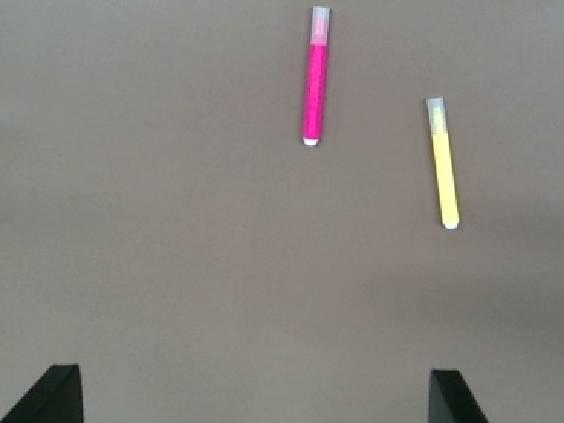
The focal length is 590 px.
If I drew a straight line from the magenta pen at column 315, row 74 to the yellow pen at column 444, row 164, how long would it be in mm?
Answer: 153
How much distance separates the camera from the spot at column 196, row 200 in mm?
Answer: 618
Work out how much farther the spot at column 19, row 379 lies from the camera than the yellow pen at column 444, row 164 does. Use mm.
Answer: 125
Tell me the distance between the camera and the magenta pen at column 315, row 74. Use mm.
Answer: 561
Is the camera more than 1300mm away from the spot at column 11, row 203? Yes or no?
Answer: No
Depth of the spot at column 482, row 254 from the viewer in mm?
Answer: 606
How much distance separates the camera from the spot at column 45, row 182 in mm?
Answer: 628
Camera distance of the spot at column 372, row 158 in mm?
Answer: 589
